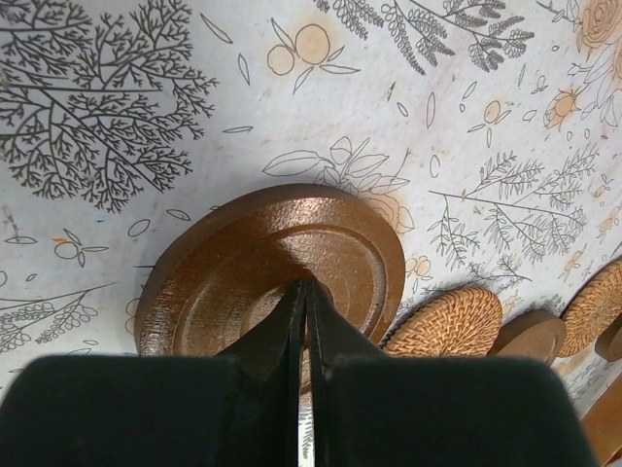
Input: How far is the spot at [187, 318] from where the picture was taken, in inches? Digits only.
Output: 4.9
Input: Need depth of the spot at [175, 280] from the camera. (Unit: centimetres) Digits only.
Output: 11.6
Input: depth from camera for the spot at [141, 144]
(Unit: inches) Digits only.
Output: 4.0
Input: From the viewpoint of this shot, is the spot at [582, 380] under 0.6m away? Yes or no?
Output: yes
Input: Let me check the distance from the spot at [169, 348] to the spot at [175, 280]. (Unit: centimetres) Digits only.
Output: 2.8
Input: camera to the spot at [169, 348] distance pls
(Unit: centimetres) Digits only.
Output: 12.8
